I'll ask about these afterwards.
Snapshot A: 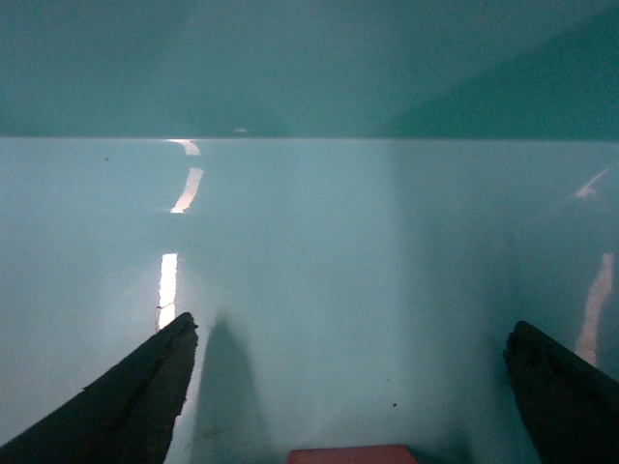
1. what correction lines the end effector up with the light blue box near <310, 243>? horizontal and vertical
1.1 cm to the left and 1.2 cm up in the gripper's own frame.
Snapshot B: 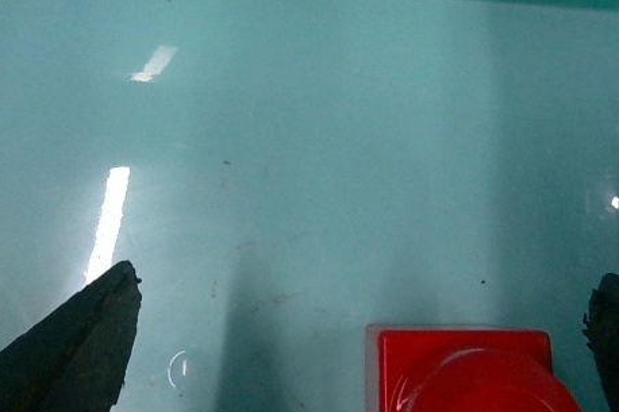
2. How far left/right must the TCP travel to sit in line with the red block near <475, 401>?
About 1.5 cm to the right.
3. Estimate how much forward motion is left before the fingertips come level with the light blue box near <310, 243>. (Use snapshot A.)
That'd be 2.3 cm.
